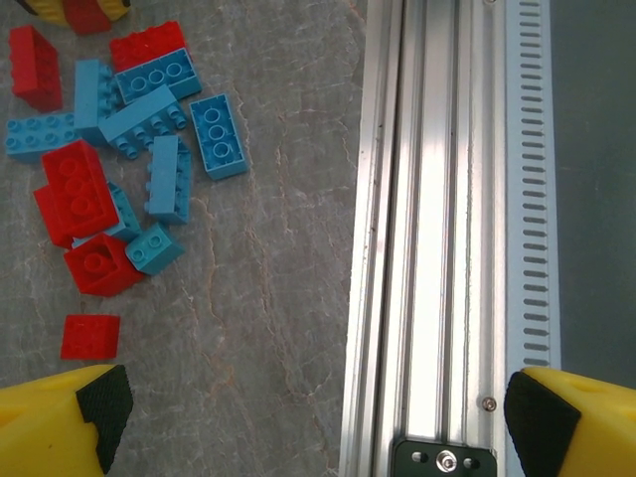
Not the pixel distance, the real one: how far is the surface at (586, 215) from the metal rail at (437, 199)? (in centimetres)

11.9 cm.

Range to the metal rail at (437, 199)? (in centimetres)

32.0 cm.

Find the real distance, not the image one, between the surface at (72, 397) and the surface at (155, 304). (in centimetres)

24.7 cm.

depth of the surface at (586, 215)
(in centimetres)

31.2 cm.

Who's closer to the camera, the surface at (155, 304) or the surface at (72, 397)?

The surface at (72, 397).

